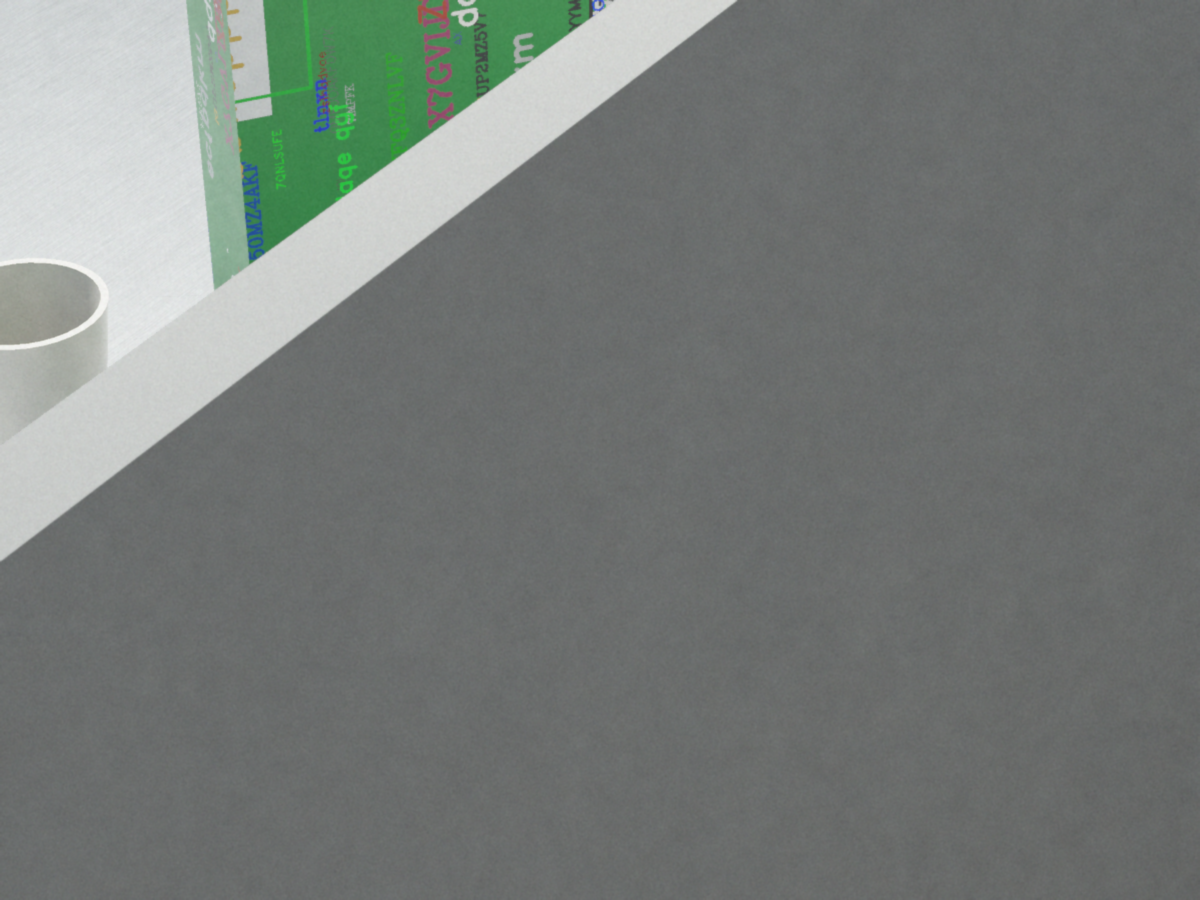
Query: I need to know if the point at column 79, row 243 is closer than 3m to the camera.
Result: Yes
Query: What's the spatial distance between the point at column 116, row 321 and the point at column 683, row 21? Give it in m.
Result: 0.9
Query: Guess how far the point at column 683, row 21 is from the lens. Give it in m.
Result: 0.6
Query: Compute the depth of the point at column 6, row 419 in camera coordinates. Give it in m.
Result: 1.3
Query: Determine whether the point at column 475, row 45 is positioned at a distance of less than 0.5m from the camera.
Result: No
Query: The point at column 81, row 368 and the point at column 222, row 132: which is further from the camera?
Result: point at column 81, row 368
